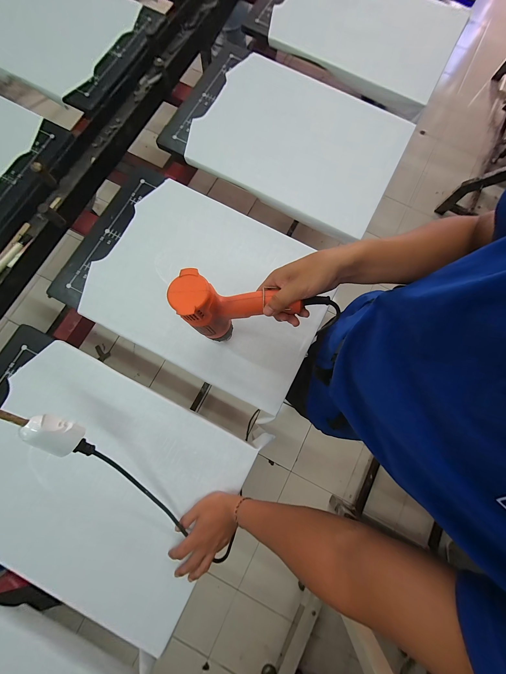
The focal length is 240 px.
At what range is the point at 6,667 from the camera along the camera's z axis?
1.810ft

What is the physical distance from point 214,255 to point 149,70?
22.10 inches

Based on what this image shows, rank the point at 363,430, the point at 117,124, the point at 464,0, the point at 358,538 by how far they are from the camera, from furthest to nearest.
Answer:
the point at 464,0 > the point at 117,124 > the point at 363,430 > the point at 358,538

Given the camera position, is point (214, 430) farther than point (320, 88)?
No

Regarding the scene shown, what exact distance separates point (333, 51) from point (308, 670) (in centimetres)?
294.6

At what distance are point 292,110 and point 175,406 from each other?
881mm

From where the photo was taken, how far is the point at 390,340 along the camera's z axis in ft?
1.053

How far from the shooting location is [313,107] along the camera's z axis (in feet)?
2.240

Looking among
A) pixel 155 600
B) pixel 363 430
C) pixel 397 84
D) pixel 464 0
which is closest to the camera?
pixel 363 430

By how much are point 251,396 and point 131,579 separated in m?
0.404

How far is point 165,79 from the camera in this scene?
2.094ft

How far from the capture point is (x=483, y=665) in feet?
0.512

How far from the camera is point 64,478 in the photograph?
1.532ft

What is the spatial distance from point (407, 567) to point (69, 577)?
1.905ft

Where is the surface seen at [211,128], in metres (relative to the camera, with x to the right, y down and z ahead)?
(-0.117, -0.593, 0.673)

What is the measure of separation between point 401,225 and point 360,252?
1836mm

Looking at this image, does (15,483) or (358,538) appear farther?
(15,483)

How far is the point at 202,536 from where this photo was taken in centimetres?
43.2

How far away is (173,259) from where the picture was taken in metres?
0.568

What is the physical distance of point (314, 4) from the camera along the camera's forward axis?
856mm

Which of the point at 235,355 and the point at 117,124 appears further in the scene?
the point at 117,124

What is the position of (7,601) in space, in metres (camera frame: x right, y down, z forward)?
(-0.496, 0.535, 0.478)

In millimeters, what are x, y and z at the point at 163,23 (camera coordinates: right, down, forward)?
(-287, -1004, 757)
